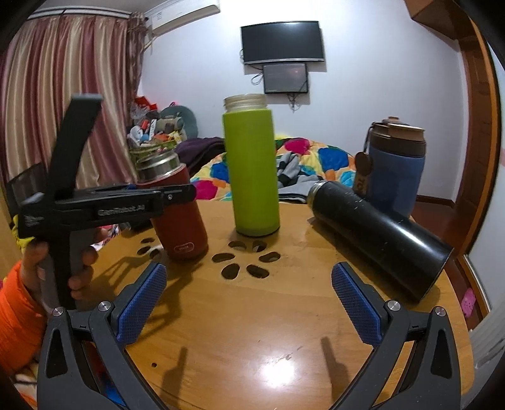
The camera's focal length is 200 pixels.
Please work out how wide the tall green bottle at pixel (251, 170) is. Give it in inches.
2.3 inches
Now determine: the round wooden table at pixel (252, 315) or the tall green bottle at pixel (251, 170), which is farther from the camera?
The tall green bottle
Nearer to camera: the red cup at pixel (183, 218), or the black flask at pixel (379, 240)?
The black flask
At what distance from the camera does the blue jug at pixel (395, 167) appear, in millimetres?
175 millimetres
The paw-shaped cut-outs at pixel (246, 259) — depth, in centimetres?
22.6 centimetres
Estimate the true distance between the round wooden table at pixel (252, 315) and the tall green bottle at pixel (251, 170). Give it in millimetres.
157 millimetres
